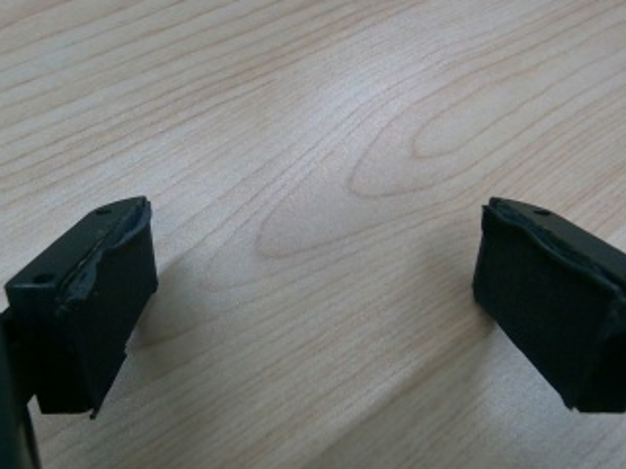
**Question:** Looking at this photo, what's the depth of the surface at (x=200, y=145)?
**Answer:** Approx. 11.7 cm.

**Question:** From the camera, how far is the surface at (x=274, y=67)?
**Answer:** Approx. 13.0 cm.

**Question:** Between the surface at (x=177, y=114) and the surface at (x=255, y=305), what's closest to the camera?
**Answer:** The surface at (x=255, y=305).

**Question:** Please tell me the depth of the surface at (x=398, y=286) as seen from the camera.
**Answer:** Approx. 10.4 cm.

